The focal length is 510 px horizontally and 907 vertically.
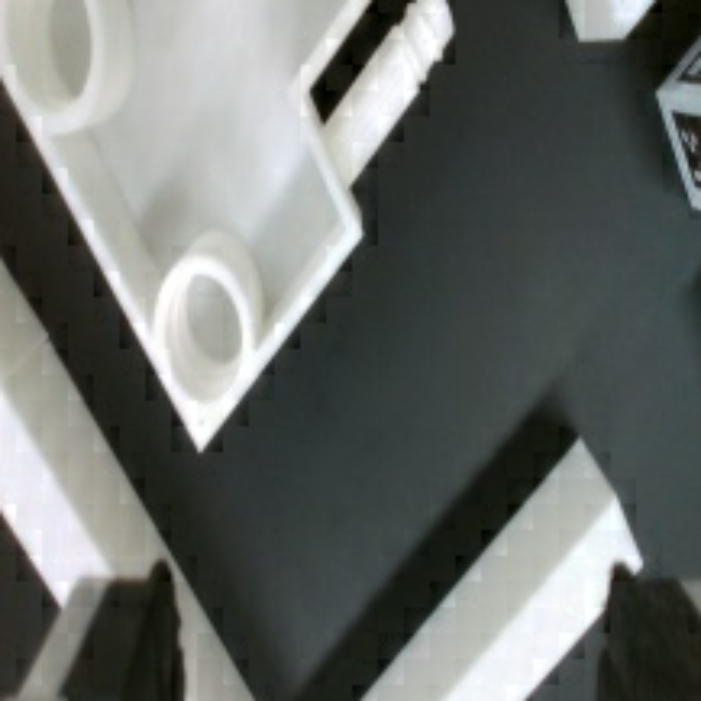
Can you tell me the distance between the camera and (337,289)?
19.8 cm

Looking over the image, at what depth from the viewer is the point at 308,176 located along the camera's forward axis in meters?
0.189

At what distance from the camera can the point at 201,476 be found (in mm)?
210

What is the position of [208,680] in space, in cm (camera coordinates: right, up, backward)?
(-5.5, -7.2, -19.9)

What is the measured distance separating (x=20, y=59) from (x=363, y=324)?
123 mm

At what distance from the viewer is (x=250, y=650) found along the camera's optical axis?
0.224 meters

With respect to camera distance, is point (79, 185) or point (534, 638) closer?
point (79, 185)

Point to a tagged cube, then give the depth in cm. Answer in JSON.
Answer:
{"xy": [689, 124], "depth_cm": 17.4}

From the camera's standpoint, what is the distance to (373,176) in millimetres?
190

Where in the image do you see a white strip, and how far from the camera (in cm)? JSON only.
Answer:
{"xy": [524, 544], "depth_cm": 20.3}

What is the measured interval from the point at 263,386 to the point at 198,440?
3.5cm

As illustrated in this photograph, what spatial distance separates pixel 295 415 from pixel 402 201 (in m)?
0.064

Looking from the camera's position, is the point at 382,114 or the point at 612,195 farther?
the point at 612,195

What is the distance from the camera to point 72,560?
0.598 feet

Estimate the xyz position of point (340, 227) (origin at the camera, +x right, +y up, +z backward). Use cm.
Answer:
(-0.3, 2.4, -17.4)

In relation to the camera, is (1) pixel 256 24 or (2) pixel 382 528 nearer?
(1) pixel 256 24

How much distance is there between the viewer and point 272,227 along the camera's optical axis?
0.629 feet

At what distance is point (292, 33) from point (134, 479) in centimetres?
11.8

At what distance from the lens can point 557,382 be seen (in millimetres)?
206
